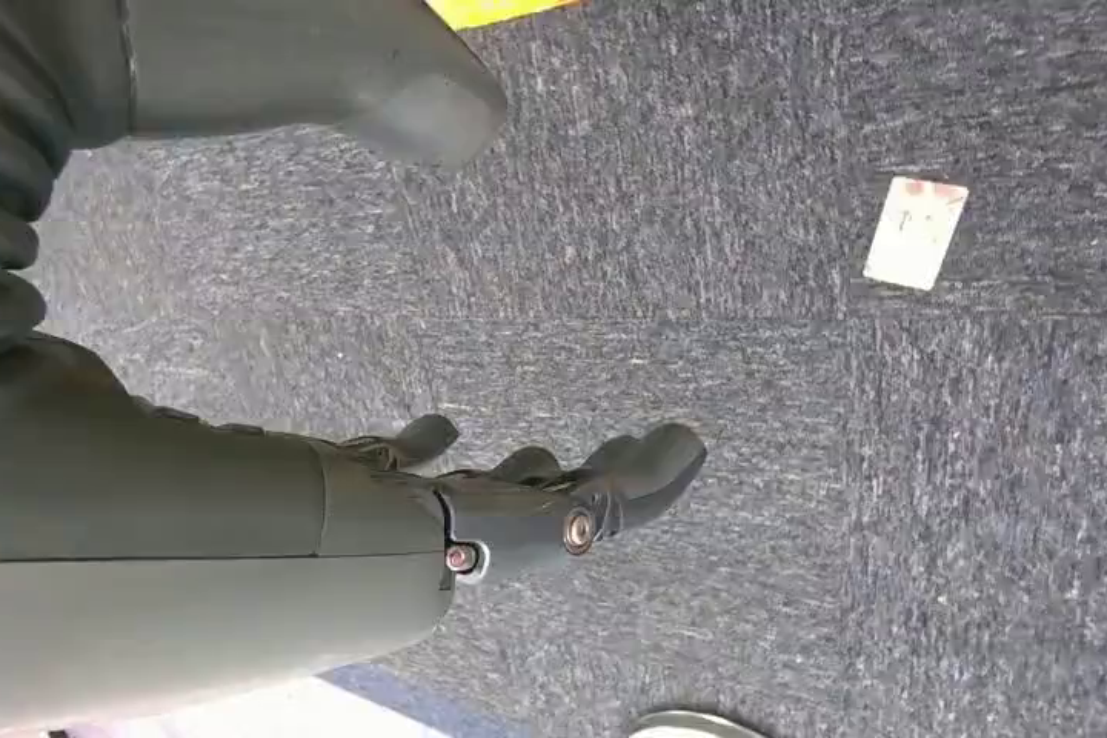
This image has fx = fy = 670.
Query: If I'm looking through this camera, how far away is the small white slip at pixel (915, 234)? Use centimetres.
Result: 56.6 centimetres from the camera.
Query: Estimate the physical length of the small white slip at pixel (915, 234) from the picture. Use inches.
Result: Approximately 3.5 inches.
